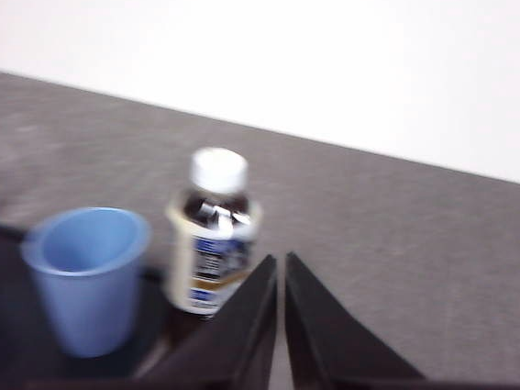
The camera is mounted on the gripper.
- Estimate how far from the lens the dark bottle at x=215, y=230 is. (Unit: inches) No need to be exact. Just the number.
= 10
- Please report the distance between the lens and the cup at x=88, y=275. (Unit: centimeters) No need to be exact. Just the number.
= 30
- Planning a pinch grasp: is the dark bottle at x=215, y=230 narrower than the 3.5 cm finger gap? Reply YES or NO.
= NO.
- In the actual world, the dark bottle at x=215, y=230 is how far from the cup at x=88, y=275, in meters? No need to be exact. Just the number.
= 0.11
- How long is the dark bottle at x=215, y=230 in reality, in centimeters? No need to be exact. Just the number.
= 12
